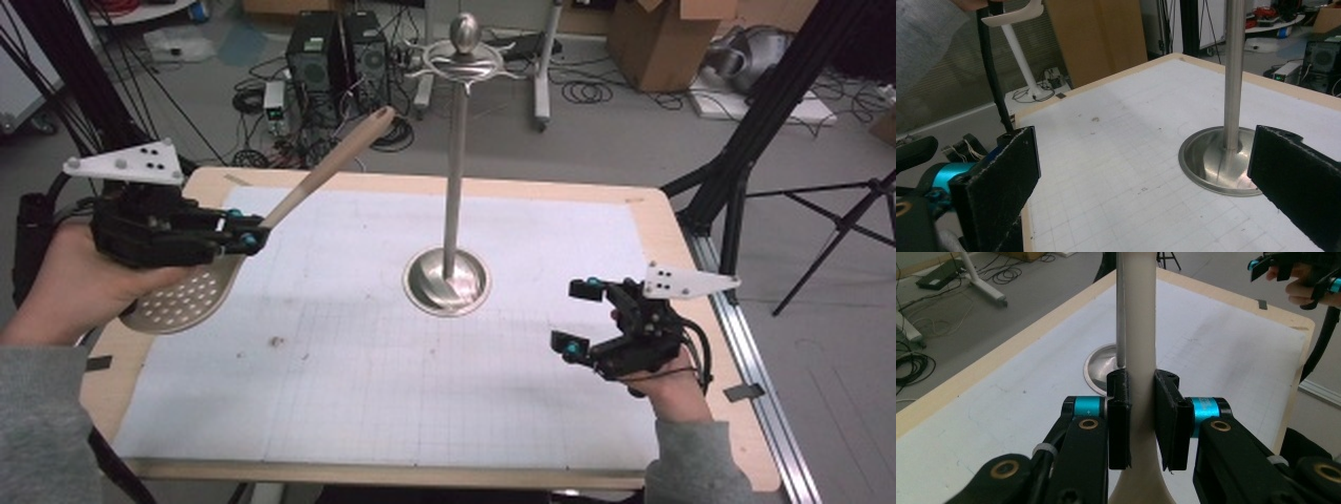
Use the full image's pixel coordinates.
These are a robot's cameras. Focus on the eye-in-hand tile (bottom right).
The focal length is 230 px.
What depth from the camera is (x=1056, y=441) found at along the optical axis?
0.069 meters

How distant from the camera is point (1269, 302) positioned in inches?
68.29

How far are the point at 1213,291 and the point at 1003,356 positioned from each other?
0.605 metres

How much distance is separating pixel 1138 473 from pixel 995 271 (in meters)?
2.357

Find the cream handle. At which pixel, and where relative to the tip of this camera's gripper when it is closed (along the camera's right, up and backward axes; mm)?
(1139, 346), offset (-1, 20, 19)

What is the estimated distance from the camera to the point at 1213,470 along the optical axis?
6.1 cm

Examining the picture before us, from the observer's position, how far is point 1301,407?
3.802 ft

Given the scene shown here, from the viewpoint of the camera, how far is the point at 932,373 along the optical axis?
1275 millimetres

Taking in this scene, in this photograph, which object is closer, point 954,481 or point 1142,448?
point 1142,448

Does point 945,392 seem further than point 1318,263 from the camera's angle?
Yes

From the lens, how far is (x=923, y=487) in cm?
32.6

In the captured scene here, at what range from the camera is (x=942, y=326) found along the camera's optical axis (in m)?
1.516

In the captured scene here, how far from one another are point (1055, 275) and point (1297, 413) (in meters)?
1.951

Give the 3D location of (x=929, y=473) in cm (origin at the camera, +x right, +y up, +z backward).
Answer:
(-28.1, -14.3, -33.7)

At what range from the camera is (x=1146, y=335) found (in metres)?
0.094

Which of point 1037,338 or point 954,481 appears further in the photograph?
point 1037,338

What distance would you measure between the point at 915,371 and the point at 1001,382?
4.070 ft

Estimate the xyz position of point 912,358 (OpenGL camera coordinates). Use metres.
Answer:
(-1.220, 0.115, -1.336)
